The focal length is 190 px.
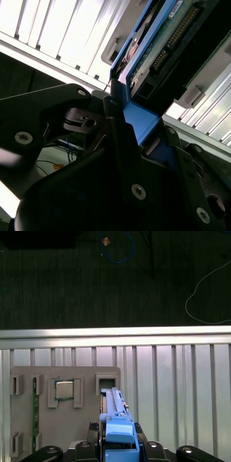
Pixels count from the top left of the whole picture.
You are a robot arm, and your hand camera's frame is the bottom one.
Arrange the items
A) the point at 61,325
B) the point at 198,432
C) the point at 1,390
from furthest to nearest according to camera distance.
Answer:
the point at 61,325 > the point at 198,432 > the point at 1,390

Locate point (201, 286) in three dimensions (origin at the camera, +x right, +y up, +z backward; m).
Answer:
(0.560, 0.394, -1.271)

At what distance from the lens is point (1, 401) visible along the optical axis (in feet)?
1.149

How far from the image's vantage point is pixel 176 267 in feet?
4.132

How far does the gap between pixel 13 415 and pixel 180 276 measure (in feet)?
4.087

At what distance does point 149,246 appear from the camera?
4.062ft

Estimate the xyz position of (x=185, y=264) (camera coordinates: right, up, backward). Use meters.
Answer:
(0.456, 0.536, -1.267)

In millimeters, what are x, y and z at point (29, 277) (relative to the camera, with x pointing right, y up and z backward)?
(-538, 433, -1163)

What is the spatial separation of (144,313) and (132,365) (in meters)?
0.890

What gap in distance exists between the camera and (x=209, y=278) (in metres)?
1.280

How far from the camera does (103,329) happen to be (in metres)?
0.376

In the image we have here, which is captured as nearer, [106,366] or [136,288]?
[106,366]

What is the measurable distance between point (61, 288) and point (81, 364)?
94.5 centimetres

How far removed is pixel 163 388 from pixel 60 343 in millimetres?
223

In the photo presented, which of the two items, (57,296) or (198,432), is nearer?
(198,432)

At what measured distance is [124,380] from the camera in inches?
14.79

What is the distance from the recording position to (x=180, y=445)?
380mm

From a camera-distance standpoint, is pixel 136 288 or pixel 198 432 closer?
pixel 198 432

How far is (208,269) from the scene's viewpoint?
1.283 meters

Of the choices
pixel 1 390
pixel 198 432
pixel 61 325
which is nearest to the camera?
pixel 1 390

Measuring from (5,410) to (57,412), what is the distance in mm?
102

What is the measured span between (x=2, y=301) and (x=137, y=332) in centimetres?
109.3

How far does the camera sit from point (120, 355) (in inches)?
14.85
